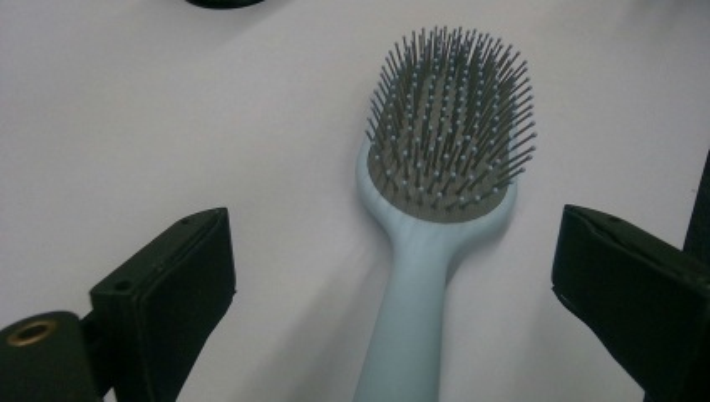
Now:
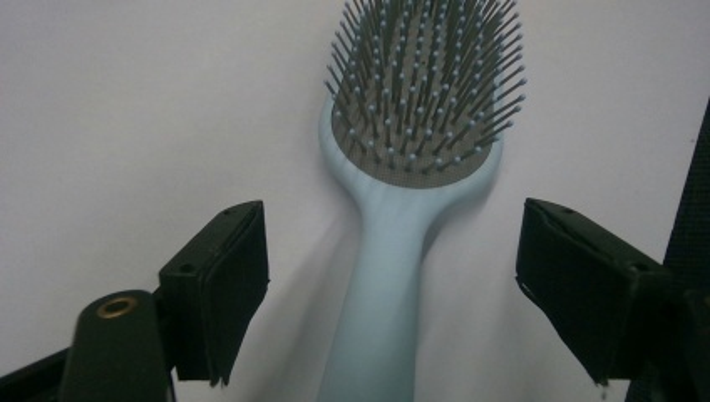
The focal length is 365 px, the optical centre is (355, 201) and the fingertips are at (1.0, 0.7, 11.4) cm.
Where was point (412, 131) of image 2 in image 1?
[439, 173]
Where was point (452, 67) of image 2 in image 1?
[473, 122]
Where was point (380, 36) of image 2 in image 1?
[412, 94]
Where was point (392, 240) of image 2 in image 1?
[419, 267]
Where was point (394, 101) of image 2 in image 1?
[423, 148]
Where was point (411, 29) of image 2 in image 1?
[436, 88]
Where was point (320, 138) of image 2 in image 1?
[357, 177]
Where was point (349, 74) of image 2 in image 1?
[384, 125]
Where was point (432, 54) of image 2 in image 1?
[456, 110]
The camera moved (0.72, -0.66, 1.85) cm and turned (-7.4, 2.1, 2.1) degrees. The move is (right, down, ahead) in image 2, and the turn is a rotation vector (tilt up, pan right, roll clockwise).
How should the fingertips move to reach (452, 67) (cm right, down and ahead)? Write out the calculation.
Same point in image 1: (473, 122)
Lens distortion: small
Corrected for the turn = (473, 122) rotated by (7.4, -2.1, -2.1) degrees = (459, 68)
Disparity in x = 459 − 452 = 7 px, too small to triangulate
Depth by eye ≈ 11.9 cm
Right of the camera = (x − centre x) × depth / focal length = (452 − 355) × 11.9 / 365 = 3.2 cm
Down from the camera = (y − centre y) × depth / focal length = (67 − 201) × 11.9 / 365 = -4.4 cm
Offset = (right, down, depth) − fingertips = (3.2, -4.4, 11.9) − (1.0, 0.7, 11.4) = (2.2, -5.1, 0.5) cm
Between the fingers? no
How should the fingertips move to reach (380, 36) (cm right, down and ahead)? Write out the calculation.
Same point in image 1: (412, 94)
Lens distortion: small
Corrected for the turn = (412, 94) rotated by (7.4, -2.1, -2.1) degrees = (396, 39)
Disparity in x = 396 − 380 = 16 px
Pixels from centre = 396 − 355 = 41 px
Depth = (focal length × move right − pixels from centre × move ahead) / disparity = (365 × 0.72 − 41 × 1.85) / 16 = (262.8 − 75.85) / 16 = 186.95 / 16 = 11.7 cm
Right of the camera = (x − centre x) × depth / focal length = (380 − 355) × 11.7 / 365 = 0.8 cm
Down from the camera = (y − centre y) × depth / focal length = (36 − 201) × 11.7 / 365 = -5.3 cm
Offset = (right, down, depth) − fingertips = (0.8, -5.3, 11.7) − (1.0, 0.7, 11.4) = (-0.2, -6.0, 0.3) cm
Between the fingers? no
